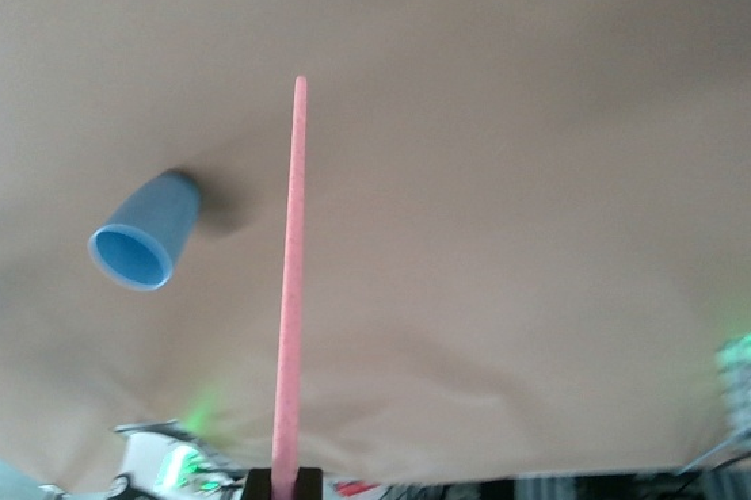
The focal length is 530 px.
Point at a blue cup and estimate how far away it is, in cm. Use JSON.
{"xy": [148, 232], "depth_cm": 47.1}
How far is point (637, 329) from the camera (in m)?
0.550
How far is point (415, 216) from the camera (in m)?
0.508
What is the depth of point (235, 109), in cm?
46.8
